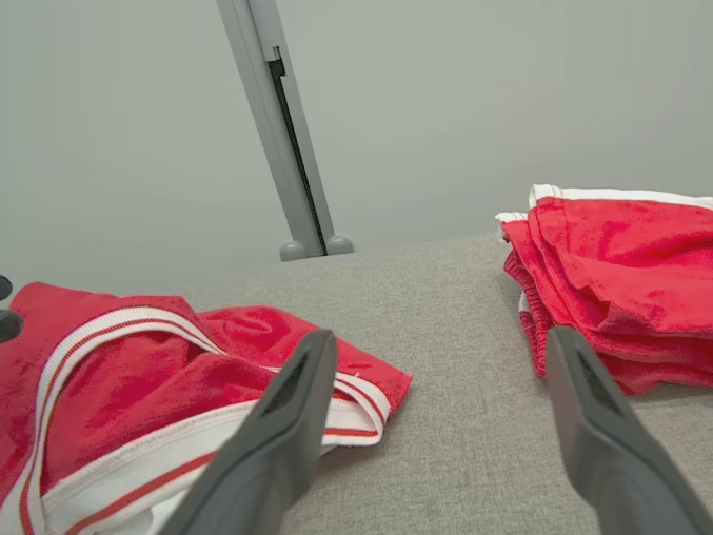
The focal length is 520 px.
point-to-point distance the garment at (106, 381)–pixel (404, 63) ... 0.561 meters
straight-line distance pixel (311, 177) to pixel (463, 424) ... 0.550 meters
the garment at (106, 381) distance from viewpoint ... 0.203 meters
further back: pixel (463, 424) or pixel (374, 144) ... pixel (374, 144)
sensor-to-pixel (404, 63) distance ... 0.652 meters
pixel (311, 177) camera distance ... 0.738 meters
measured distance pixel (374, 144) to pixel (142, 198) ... 0.338 meters
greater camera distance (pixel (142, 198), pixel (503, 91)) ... pixel (142, 198)
